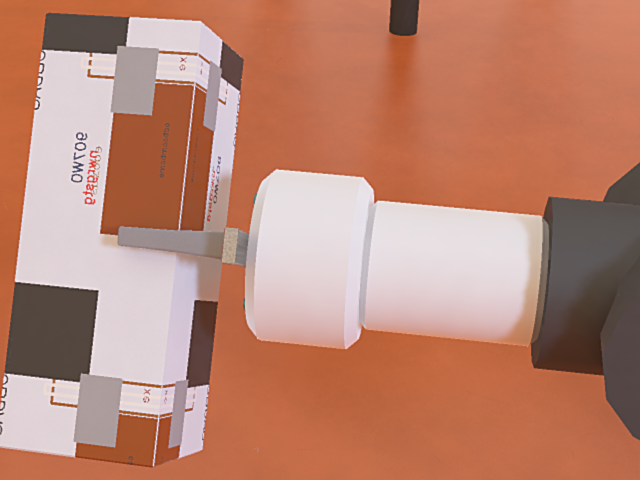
Operator: What distance separates the box seen at (92, 295) from the spot at (440, 451)?
Robot: ~233 mm
Operator: What is the depth value of the spot at (67, 23)?
Robot: ~503 mm
Operator: Would you say the box seen at (92, 295) lies more than 800 mm from where the camera is? Return a boolean.
Robot: False
Operator: Checking: how far is the spot at (185, 406) from my camera right now?
Robot: ~517 mm
Operator: Where along the depth axis is the spot at (509, 348), counting from the camera?
Robot: ~726 mm
Operator: From the spot at (67, 23), how far is the spot at (509, 348)?
Robot: ~348 mm
